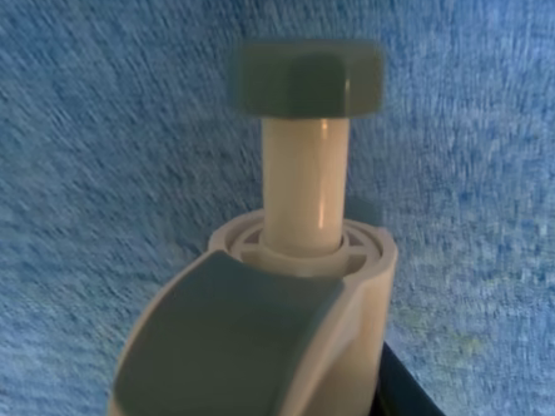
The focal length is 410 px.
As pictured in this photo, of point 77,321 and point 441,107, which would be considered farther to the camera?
point 77,321

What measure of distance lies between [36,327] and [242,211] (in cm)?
9.2

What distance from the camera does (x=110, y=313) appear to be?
0.137 m

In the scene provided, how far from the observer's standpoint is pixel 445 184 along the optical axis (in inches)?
4.07

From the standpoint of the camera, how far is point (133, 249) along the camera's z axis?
0.412 feet

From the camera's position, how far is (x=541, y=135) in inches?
3.75

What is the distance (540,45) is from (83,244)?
0.439 ft

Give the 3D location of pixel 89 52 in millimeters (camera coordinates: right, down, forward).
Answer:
(-47, -39, 103)

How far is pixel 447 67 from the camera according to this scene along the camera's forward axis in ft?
0.302

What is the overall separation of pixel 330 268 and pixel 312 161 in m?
0.023

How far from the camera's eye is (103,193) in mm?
119

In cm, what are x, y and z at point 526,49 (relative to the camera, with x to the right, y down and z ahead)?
(5.5, -3.5, 8.8)

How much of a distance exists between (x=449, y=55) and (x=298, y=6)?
36mm

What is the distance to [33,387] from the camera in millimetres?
159

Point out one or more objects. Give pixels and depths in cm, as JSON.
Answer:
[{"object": "white pipette", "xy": [312, 192], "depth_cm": 7.9}]

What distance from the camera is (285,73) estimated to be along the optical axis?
0.071 m

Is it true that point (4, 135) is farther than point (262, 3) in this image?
Yes

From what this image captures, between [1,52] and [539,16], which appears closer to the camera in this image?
[539,16]
